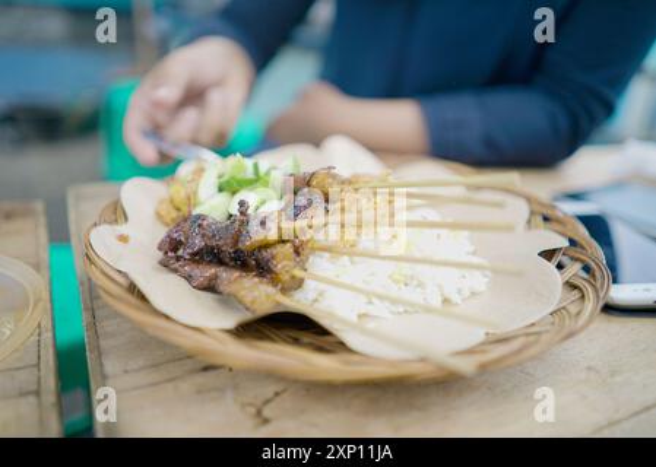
What's the camera depth reading for the charred grilled meat near (x=233, y=259)? Tell me briefly. That's 17.3 in.
Roughly how far is the woven bamboo basket near (x=335, y=356) from the sliced cucumber near (x=215, y=206) in the actual scene? Tell me briefly. About 5.6 in, straight-line.
Find the depth of the white rice. Tell me briefly. Roughly 17.2 in.
Kindly provide the distance between the wooden skewer near (x=418, y=260) and the white rice near (x=396, y=275). Tell me briefly. Roughly 1.7 in in a straight line.
